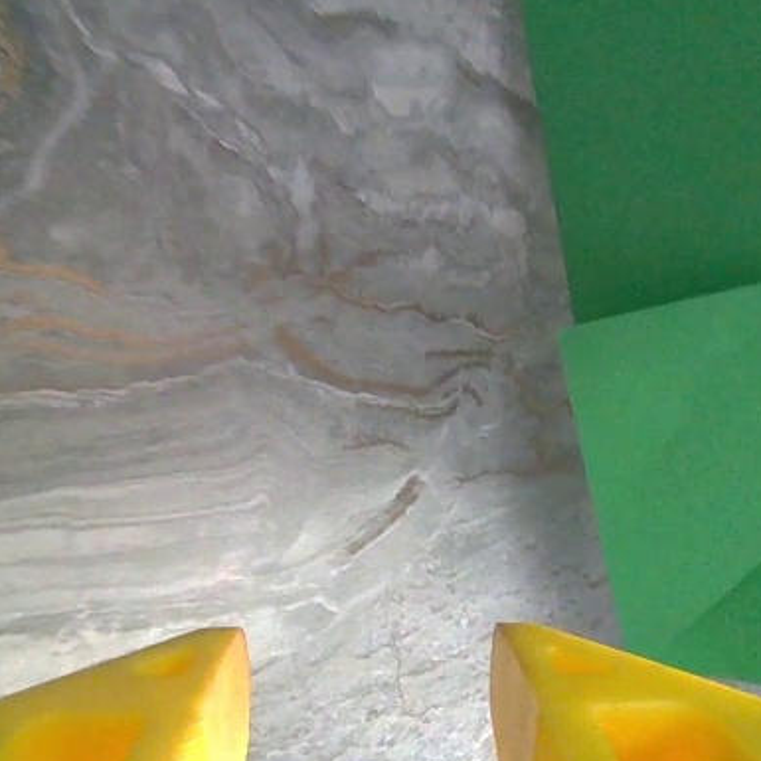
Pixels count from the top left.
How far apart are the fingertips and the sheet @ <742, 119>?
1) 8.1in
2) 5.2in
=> 2
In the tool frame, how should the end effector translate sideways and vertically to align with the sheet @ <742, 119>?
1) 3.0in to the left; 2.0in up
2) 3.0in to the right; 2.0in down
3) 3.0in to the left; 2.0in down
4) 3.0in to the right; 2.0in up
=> 4
